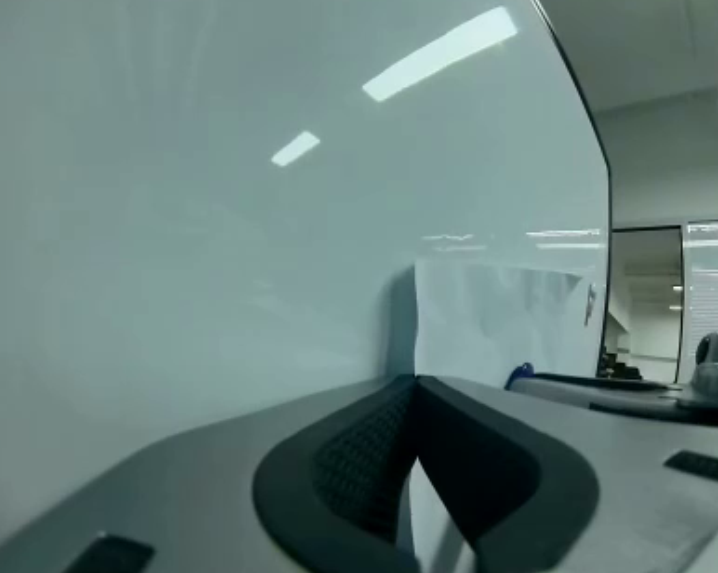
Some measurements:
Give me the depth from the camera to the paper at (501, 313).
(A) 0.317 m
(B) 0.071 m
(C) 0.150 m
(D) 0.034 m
(C)
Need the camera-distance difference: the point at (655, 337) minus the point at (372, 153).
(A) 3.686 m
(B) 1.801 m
(B)
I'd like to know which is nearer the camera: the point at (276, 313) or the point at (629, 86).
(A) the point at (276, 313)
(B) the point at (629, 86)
(A)
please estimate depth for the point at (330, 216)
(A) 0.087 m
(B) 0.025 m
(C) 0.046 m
(A)
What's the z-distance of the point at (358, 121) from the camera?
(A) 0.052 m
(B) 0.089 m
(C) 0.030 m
(B)
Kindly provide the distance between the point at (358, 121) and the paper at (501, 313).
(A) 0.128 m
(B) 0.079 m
(A)
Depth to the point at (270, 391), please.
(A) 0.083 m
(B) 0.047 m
(A)
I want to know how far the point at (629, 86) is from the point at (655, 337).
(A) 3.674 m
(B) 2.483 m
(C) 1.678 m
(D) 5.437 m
(B)
